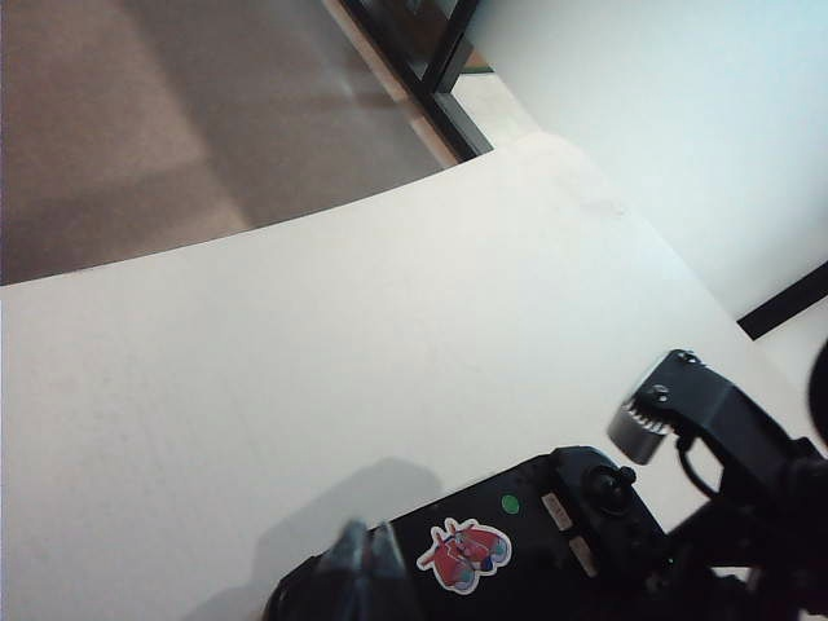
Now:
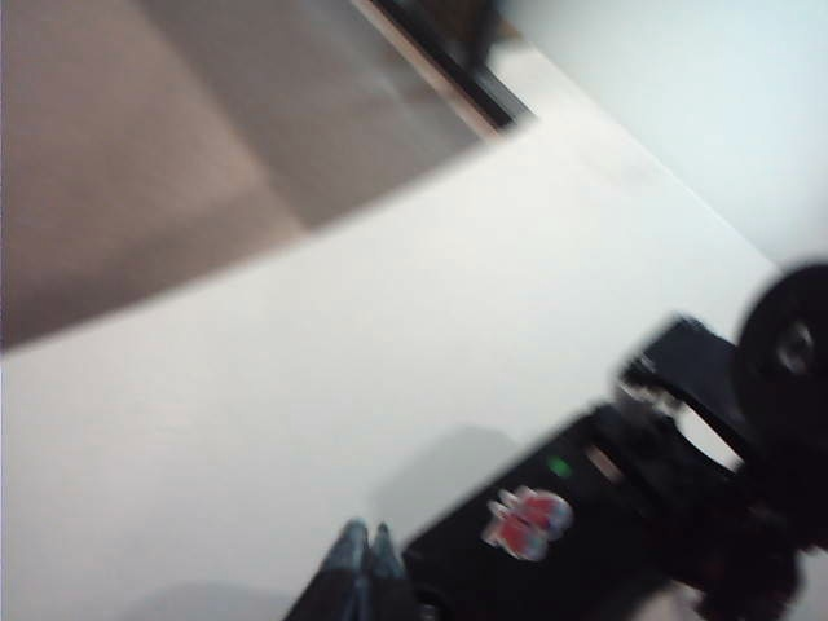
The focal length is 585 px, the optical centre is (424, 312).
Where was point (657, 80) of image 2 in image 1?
[610, 133]
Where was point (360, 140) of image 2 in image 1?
[312, 137]
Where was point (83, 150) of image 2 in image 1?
[8, 93]
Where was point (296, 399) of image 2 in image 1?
[236, 397]
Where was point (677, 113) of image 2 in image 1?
[624, 167]
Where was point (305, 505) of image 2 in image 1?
[232, 517]
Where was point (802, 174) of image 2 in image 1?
[730, 243]
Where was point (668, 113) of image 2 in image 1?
[615, 165]
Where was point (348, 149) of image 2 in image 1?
[299, 143]
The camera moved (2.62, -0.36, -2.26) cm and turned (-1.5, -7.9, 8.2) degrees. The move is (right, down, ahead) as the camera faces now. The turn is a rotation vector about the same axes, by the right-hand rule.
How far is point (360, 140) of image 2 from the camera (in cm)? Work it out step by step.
In image 1: (312, 137)
Lens distortion: small
With the camera's turn undone = (312, 137) rotated by (1.5, 7.9, -8.2) degrees = (369, 136)
Disparity in x = 369 − 360 = 9 px, too small to triangulate
Depth ≈ 150.0 cm
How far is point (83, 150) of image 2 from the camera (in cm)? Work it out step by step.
In image 1: (8, 93)
Lens distortion: small
With the camera's turn undone = (8, 93) rotated by (1.5, 7.9, -8.2) degrees = (91, 146)
Disparity in x = 91 − 83 = 8 px, too small to triangulate
Depth ≈ 129.2 cm
